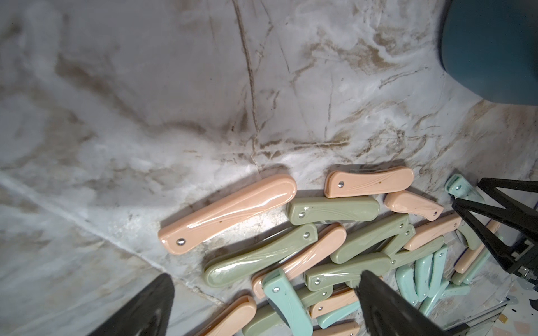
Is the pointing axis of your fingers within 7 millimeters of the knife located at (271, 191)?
no

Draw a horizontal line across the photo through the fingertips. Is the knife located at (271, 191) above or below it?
above

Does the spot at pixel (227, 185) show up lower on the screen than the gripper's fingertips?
no

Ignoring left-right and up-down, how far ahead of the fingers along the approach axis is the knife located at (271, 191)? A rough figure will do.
53 millimeters

